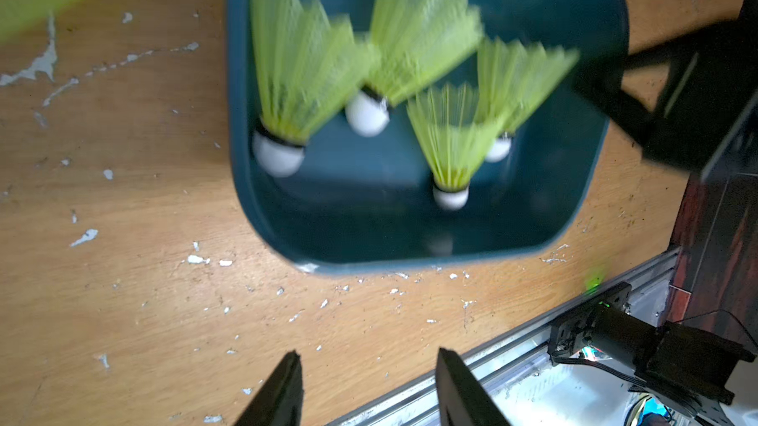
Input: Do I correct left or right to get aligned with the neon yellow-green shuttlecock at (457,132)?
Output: Right
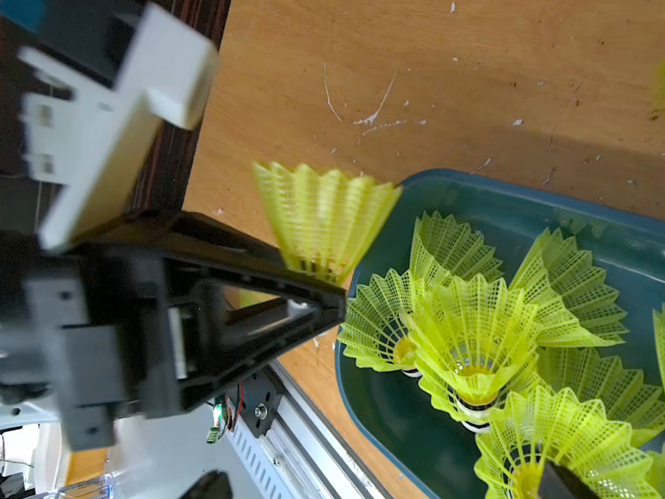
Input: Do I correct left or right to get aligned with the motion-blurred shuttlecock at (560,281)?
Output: Right
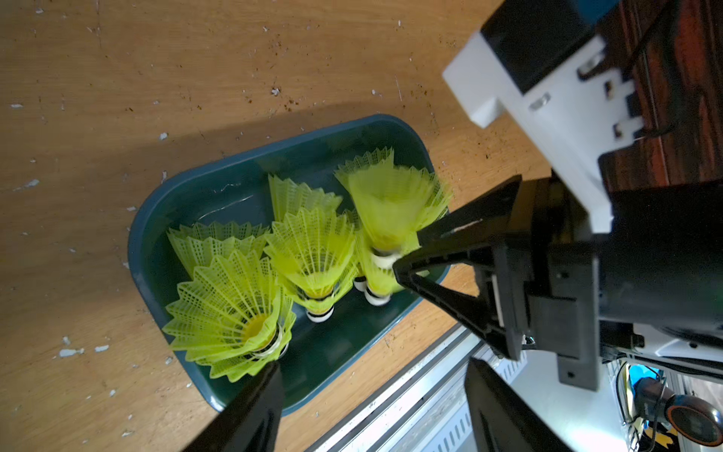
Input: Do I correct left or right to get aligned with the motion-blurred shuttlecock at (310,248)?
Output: Left
